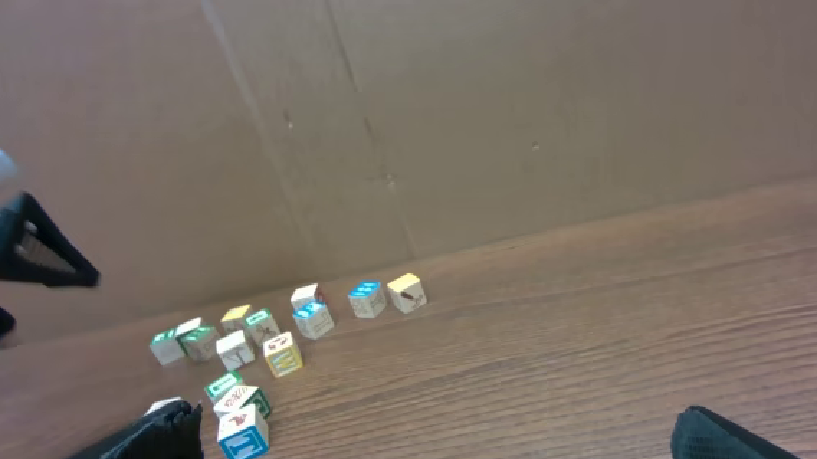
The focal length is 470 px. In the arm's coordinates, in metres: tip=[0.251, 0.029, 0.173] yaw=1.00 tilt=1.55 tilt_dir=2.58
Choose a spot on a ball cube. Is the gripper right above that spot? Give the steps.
Ball cube: pixel (366, 295)
Spot straight below the gripper: below the image
Offset right in the image ~ -0.149 m
Offset up in the image ~ 0.383 m
Image right, in the arm's axes = (cos(yaw), sin(yaw)) = (cos(1.00), sin(1.00)) = (0.540, 0.841)
Image up, in the arm's axes = (-sin(yaw), cos(yaw)) = (-0.841, 0.540)
Move = offset right * image right + offset up * image up = -0.149 * (0.540, 0.841) + 0.383 * (-0.841, 0.540) = (-0.403, 0.082) m
New position = tip + move = (0.251, 0.029) + (-0.403, 0.082) = (-0.152, 0.111) m
Length of the move = sqrt((-0.403)**2 + 0.082**2) = 0.411 m
Lined up (within 0.02 m)? 0.411 >= 0.02, so no
